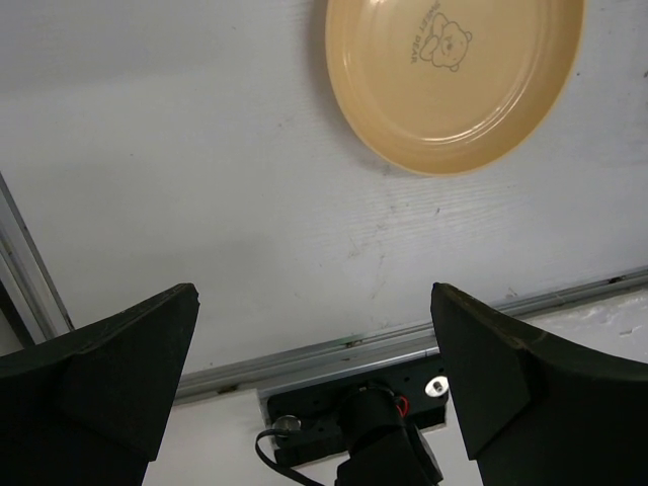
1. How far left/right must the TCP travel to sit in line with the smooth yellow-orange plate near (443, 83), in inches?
3.9 inches right.
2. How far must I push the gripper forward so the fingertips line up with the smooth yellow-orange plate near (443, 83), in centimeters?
21.2 centimeters.
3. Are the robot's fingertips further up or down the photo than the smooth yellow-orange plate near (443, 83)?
Down.
